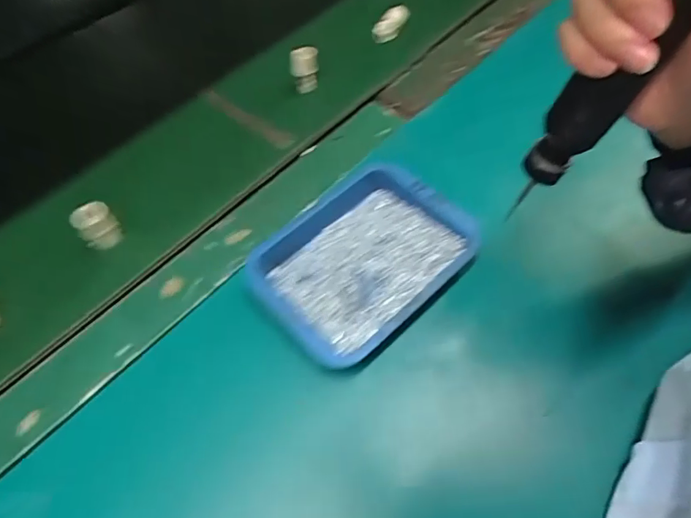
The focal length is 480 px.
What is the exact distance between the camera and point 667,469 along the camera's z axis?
26.3 centimetres

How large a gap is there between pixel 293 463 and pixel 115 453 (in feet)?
0.430

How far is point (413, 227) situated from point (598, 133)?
167 mm

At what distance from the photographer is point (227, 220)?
41.7 cm

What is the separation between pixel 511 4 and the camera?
0.552 metres

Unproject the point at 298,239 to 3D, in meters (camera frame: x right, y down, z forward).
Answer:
(-0.038, -0.016, 0.392)

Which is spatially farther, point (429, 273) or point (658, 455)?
point (429, 273)

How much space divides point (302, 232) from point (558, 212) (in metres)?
0.211

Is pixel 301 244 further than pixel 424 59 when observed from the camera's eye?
No

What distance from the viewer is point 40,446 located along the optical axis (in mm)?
329

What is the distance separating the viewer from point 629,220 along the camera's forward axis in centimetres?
37.5

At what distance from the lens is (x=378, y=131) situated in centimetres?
46.4

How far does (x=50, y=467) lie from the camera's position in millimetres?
326

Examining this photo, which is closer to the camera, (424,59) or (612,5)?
(612,5)

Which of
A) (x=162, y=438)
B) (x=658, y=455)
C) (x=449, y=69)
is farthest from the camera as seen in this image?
(x=449, y=69)

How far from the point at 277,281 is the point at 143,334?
4.19 inches

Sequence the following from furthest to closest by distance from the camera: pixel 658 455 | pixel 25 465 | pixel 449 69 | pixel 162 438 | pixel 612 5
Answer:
pixel 449 69, pixel 162 438, pixel 25 465, pixel 658 455, pixel 612 5

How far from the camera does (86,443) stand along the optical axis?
0.338 meters

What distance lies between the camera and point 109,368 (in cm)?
35.5

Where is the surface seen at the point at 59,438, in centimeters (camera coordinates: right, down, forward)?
(-19.3, 12.1, 33.3)

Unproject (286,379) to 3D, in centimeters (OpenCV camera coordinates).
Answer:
(-4.8, 10.1, 40.2)

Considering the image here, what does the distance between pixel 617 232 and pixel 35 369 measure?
0.452 meters

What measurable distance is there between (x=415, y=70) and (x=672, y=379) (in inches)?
14.58
